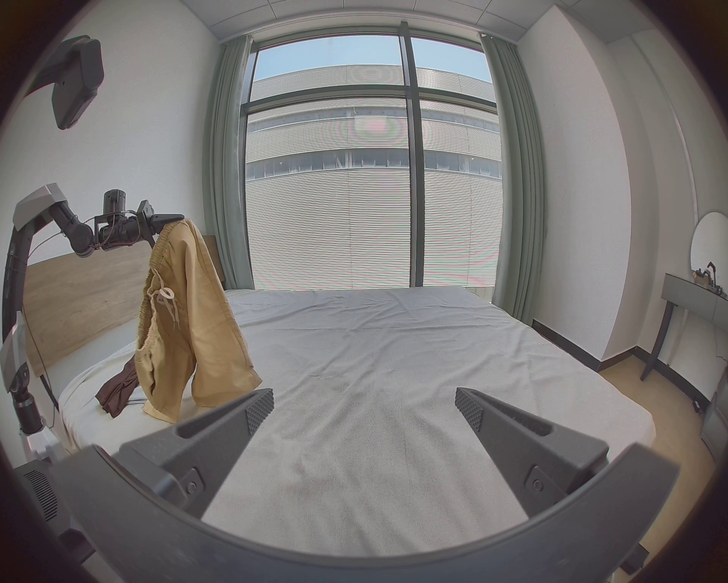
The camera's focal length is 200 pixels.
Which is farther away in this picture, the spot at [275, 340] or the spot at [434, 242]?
The spot at [434, 242]

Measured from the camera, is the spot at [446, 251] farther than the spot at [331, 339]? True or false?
True

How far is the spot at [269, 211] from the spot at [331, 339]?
About 1.27 m

